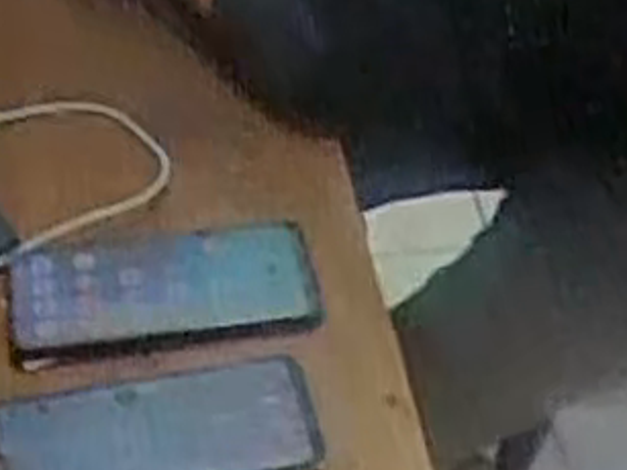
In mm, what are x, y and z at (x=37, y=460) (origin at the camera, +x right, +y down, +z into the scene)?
(-138, 113, 692)

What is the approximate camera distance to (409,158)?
1330 mm

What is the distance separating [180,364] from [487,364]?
497 mm

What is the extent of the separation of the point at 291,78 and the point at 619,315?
1.121ft

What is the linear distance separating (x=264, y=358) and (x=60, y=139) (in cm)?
24.5

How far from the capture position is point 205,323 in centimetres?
75.5

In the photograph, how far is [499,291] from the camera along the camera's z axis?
1156mm

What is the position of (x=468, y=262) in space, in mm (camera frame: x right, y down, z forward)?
(123, 22, 1131)

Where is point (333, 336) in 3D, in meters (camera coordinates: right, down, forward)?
(0.011, 0.055, 0.760)

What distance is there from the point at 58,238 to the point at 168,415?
6.29 inches

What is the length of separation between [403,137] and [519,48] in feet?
0.518

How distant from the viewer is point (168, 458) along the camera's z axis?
69.0 cm

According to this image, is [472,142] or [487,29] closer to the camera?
[487,29]

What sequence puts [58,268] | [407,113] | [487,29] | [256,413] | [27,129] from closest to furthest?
[256,413], [58,268], [27,129], [487,29], [407,113]

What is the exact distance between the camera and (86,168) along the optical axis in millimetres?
900

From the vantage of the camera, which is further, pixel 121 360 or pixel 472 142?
pixel 472 142

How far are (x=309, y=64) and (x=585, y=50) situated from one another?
237 millimetres

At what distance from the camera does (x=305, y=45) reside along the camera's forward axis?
111.1 centimetres

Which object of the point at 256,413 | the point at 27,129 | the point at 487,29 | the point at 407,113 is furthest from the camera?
the point at 407,113

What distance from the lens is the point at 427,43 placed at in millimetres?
1115

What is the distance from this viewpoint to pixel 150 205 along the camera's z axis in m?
0.827

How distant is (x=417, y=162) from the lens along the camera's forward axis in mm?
1340

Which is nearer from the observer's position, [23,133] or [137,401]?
[137,401]
